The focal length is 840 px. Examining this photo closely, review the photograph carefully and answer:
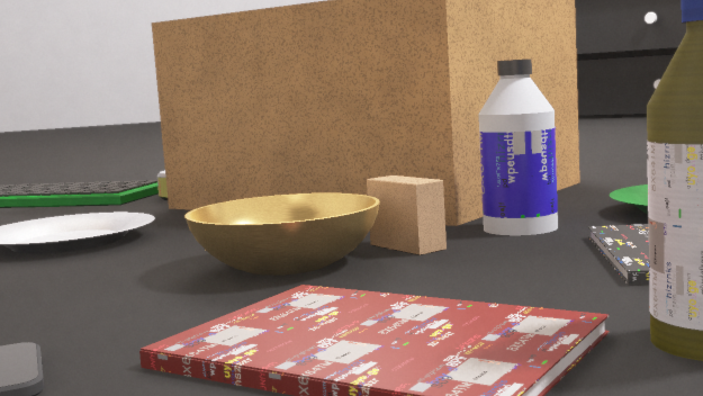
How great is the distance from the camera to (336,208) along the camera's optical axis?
711mm

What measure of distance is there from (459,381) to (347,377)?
5.1 cm

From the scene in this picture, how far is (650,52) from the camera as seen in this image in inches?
83.52

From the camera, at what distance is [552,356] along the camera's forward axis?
38.3 cm

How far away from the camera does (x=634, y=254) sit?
57.5 cm

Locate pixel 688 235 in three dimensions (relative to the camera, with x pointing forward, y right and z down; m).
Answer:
(0.385, 0.157, 0.018)

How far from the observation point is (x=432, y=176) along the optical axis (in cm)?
79.0

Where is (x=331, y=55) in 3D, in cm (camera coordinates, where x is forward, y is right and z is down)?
(84.2, -2.0, -14.2)

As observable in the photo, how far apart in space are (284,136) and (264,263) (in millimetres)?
311

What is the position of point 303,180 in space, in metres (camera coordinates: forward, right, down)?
(0.889, -0.051, -0.018)

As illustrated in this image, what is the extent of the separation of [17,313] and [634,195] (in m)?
0.56

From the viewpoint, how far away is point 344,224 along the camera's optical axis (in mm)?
601

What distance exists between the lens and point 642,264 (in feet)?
1.79

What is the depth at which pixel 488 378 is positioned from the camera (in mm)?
361

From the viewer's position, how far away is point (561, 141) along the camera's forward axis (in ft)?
3.18

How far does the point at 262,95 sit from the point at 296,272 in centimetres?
32.8
